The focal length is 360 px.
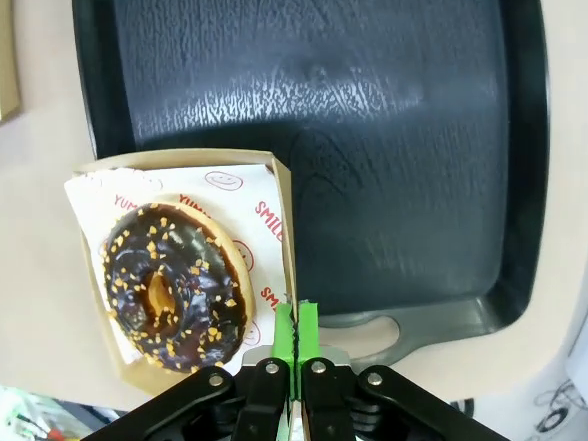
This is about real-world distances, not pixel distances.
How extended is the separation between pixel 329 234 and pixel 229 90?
11.3 centimetres

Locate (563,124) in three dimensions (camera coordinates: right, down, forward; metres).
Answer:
(0.199, -0.072, 0.209)

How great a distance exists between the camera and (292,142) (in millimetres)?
221

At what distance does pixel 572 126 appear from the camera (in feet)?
0.69

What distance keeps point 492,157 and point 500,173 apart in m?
0.01

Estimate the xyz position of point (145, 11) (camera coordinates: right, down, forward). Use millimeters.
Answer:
(-95, -135, 193)

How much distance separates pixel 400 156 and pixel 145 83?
0.559 feet

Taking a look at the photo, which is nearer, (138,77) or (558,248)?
(138,77)

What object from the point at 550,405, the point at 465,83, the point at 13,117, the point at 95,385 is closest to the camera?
the point at 465,83

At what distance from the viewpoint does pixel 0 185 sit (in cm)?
24.7

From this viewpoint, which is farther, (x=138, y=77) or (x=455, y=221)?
(x=455, y=221)

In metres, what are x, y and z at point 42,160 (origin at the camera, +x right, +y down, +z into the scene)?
(-0.199, -0.049, 0.238)

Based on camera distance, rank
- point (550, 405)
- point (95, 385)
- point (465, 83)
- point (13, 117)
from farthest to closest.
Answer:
1. point (550, 405)
2. point (95, 385)
3. point (13, 117)
4. point (465, 83)

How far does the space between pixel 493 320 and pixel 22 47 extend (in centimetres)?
42.6

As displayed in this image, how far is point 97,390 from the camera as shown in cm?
32.8

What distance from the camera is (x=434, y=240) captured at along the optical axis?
24.1cm

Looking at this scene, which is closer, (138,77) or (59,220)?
(138,77)

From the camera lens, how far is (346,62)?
0.20 metres

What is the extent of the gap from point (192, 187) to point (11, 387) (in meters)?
0.47

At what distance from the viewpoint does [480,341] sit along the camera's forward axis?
0.28 meters

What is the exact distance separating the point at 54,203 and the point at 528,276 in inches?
14.55

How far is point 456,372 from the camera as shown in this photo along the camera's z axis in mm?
292

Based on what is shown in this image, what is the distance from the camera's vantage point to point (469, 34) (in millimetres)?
190
